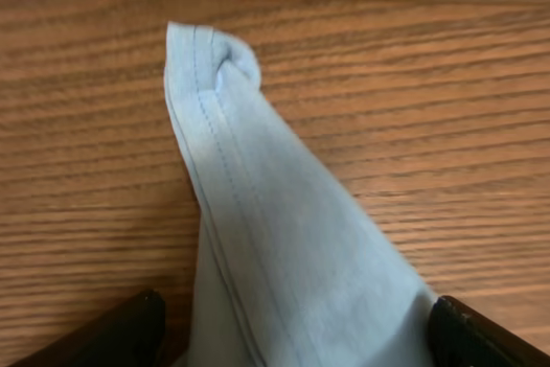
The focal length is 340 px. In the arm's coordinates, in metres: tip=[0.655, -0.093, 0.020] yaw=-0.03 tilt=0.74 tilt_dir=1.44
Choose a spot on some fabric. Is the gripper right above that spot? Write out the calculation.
Fabric: pixel (314, 299)
Going straight down, the gripper lands at: (294, 306)
Gap right in the picture ≈ 0.006 m
Gap up in the picture ≈ 0.002 m
Picture right, in the arm's axes = (cos(yaw), sin(yaw)) = (cos(-0.03), sin(-0.03)) = (1.000, -0.030)
Picture up, in the arm's axes = (-sin(yaw), cos(yaw)) = (0.030, 1.000)
Move = gap right · picture right + gap up · picture up = 0.006 · (1.000, -0.030) + 0.002 · (0.030, 1.000) = (0.006, 0.002) m
New position = tip + move = (0.655, -0.093) + (0.006, 0.002) = (0.661, -0.091) m
Length of the move = √(0.006² + 0.002²) = 0.006 m
Lined up (within 0.02 m)? 0.006 < 0.02, so yes
